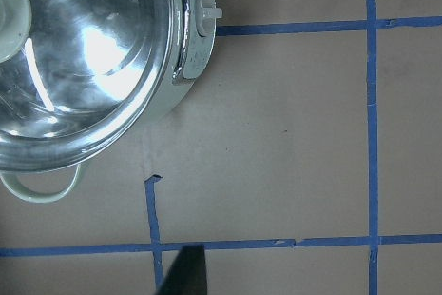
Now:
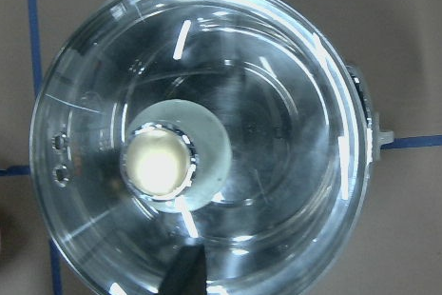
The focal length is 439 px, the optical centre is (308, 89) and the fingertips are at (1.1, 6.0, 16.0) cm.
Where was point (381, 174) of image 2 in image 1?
[235, 59]
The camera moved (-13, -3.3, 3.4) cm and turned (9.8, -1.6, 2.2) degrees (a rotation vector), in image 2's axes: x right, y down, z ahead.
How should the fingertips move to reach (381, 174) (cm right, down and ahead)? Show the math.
Same point in image 1: (235, 59)
Lens distortion: small
With the camera's turn undone = (235, 59) rotated by (-9.8, 1.6, -2.2) degrees = (248, 137)
Parallax in x = 248 - 381 = -133 px
Pixels from centre = 248 - 308 = -60 px
Depth = (focal length * move right - pixels from centre * move ahead) / parallax = (439 * (-13) - (-60) * 3.4) / (-133) = (-5707 - (-204)) / (-133) = -5503 / (-133) = 41.4 cm
Right of the camera = (x - centre x) * depth / focal length = (381 - 308) * 41.4 / 439 = 6.9 cm
Down from the camera = (y - centre y) * depth / focal length = (174 - 89) * 41.4 / 439 = 8.0 cm
From the fingertips = (right, down, depth) - fingertips = (6.9, 8.0, 41.4) - (1.1, 6.0, 16.0) = (5.8, 2.0, 25.4) cm
If I closed now, would that point be between the fingertips? no
